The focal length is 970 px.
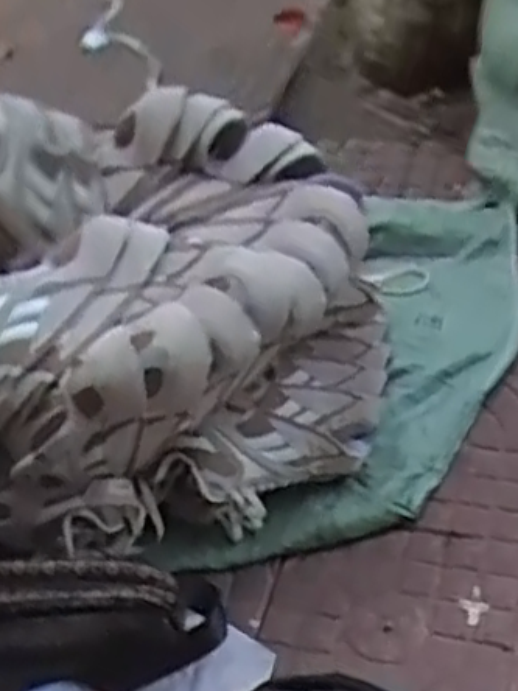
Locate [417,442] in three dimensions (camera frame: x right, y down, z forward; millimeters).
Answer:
(176, 107, 1064)

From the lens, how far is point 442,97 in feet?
5.222

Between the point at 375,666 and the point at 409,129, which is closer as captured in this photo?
the point at 375,666

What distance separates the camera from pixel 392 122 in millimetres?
1541

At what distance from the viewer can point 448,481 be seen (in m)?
1.033

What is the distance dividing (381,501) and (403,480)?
0.043 m

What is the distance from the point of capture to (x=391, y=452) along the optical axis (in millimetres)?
1055

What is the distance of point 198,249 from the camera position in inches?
35.37

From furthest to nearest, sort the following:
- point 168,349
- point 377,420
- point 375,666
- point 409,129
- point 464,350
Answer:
point 409,129
point 464,350
point 377,420
point 375,666
point 168,349

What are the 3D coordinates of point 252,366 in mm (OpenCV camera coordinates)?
(-5, 20, 865)

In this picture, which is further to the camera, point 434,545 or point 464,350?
point 464,350

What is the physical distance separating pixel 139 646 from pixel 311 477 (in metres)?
0.259

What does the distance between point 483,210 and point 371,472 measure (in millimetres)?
420

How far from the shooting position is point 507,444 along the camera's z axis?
1.065m

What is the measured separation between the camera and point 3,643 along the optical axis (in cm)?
85.2

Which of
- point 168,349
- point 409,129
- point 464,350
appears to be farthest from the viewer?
point 409,129

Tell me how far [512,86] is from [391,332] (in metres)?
0.450

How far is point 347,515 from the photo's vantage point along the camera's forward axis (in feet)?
3.268

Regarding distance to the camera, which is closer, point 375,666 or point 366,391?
point 375,666

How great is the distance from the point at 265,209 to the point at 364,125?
2.087 ft

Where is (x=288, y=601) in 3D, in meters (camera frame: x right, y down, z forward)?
(0.029, 0.255, 0.947)

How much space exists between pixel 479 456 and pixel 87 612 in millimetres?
464

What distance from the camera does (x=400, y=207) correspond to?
1.291 meters
